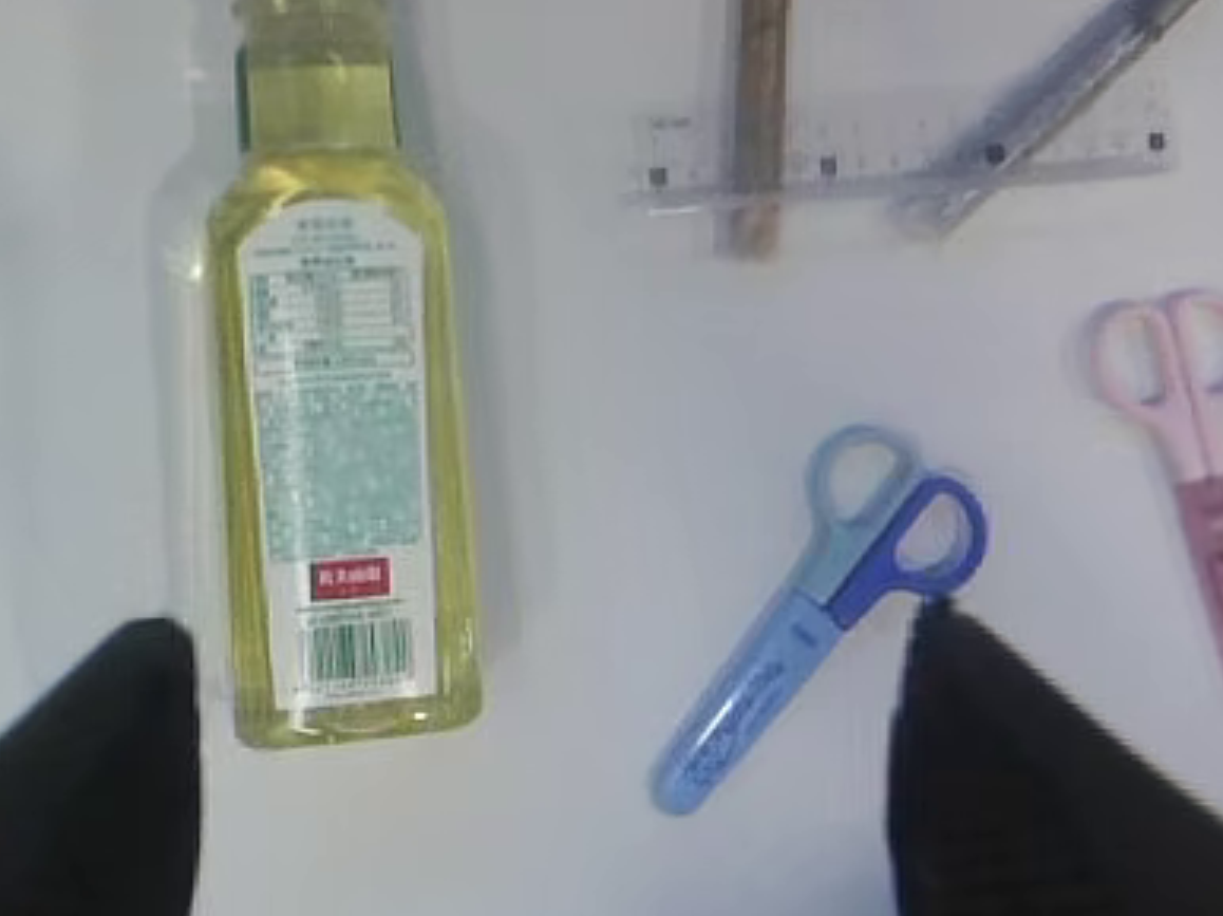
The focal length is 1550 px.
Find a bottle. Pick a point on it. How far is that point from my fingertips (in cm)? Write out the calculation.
Where the fingertips would meet: at (551, 722), depth ≈ 12.0 cm
Bottle: at (334, 426), depth ≈ 36.2 cm
Forward = object depth - fingertip depth = 36.2 - 12.0 = 24.2 cm
Right of the fingertips ≈ -4.6 cm
Down from the fingertips ≈ -0.5 cm
Total distance = √(forward² + right² + down²) = √(24.2² + (-4.6)² + (-0.5)²) = 24.6 cm
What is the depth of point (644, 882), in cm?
42.0
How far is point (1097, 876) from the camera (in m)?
0.083
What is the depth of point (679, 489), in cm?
43.5
